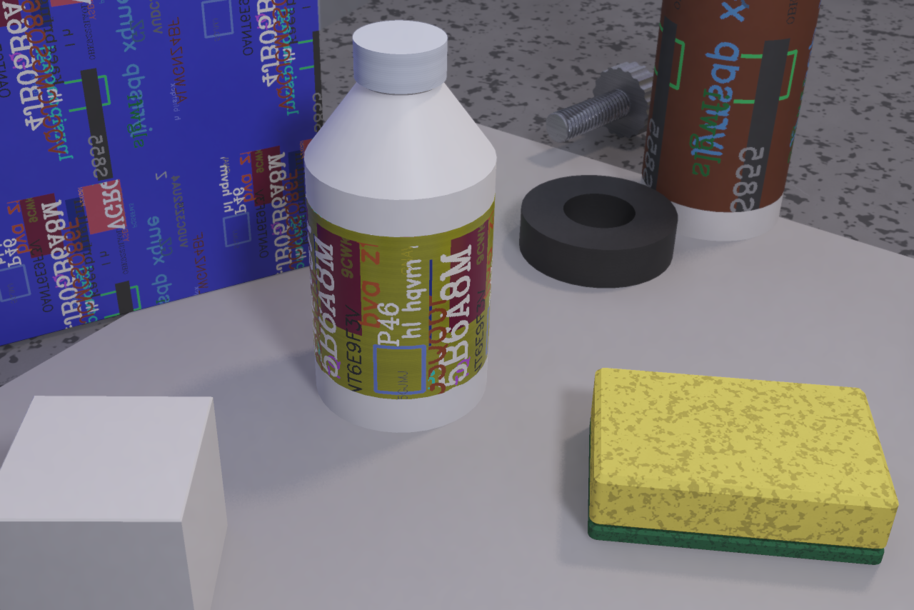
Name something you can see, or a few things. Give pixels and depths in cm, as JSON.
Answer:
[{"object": "bottle", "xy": [400, 238], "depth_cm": 37.6}, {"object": "sponge", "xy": [737, 466], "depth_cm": 36.7}]

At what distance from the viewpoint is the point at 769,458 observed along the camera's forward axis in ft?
1.216

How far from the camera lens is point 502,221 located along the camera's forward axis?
551mm

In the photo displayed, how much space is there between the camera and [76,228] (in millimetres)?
449

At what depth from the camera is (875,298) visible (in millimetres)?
501

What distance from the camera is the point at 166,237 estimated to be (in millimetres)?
470

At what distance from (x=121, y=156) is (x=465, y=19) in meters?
0.390

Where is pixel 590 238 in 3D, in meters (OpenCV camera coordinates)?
(0.057, -0.028, 0.500)

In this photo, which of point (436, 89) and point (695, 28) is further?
point (695, 28)

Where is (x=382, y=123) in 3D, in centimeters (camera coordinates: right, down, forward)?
(-2.3, -5.7, 37.0)

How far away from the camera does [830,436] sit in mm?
381

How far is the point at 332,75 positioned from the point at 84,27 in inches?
11.57

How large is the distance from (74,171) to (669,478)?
24.4 cm

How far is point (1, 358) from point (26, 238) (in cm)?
5.0

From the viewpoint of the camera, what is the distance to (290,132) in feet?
1.559

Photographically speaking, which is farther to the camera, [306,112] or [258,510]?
[306,112]

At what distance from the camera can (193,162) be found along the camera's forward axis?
18.11 inches

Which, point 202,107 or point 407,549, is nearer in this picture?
point 407,549
